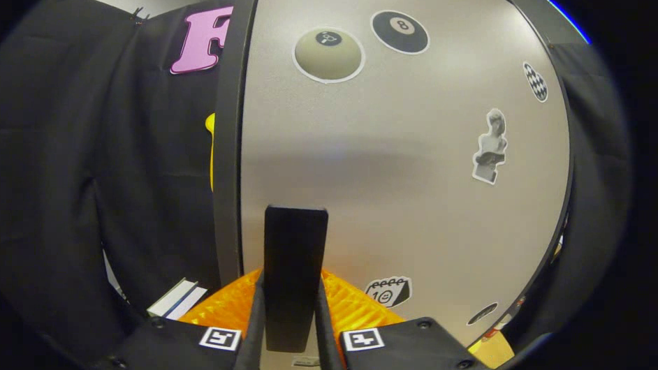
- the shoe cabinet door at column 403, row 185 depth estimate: 14.2 cm
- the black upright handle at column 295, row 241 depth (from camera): 10.9 cm
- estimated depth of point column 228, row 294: 9.8 cm
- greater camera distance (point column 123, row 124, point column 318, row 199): point column 123, row 124
